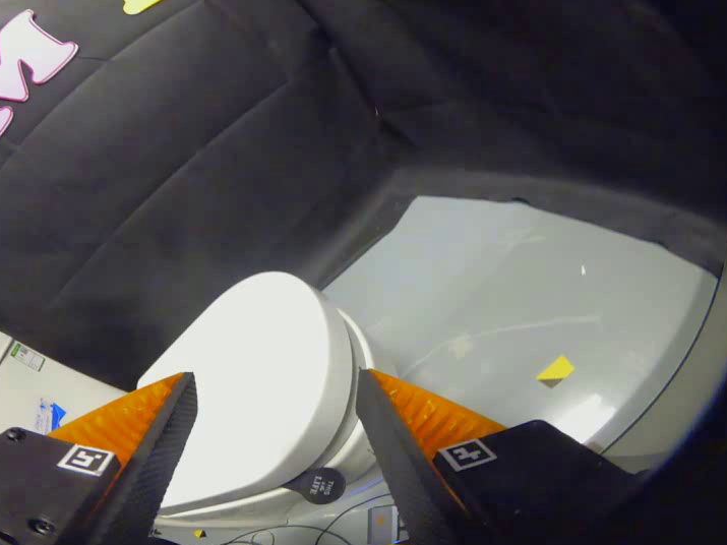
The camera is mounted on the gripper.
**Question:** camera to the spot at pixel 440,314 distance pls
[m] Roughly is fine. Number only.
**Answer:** 0.64

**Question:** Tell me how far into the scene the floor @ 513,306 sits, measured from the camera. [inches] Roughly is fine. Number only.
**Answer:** 22

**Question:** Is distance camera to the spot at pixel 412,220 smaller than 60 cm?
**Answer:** No

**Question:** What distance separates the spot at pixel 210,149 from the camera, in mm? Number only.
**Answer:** 666

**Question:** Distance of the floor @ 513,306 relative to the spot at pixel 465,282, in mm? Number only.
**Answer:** 125

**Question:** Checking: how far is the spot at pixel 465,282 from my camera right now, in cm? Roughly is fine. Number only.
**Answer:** 65

